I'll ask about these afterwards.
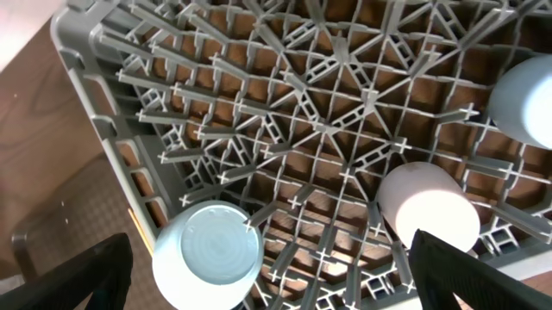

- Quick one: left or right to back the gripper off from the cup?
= left
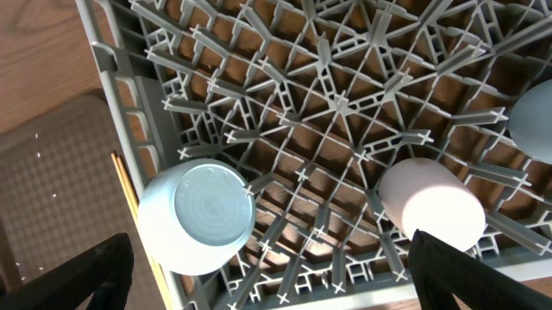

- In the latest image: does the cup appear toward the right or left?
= right
